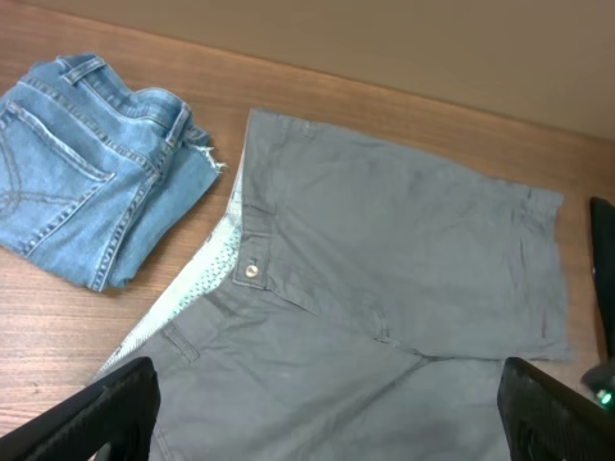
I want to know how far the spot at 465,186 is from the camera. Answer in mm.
644 millimetres.

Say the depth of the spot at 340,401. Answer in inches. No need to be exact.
19 inches.

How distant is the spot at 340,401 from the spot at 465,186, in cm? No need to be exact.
38 centimetres.

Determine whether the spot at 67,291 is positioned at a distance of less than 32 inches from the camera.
Yes.

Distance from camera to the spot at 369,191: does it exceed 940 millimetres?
No.

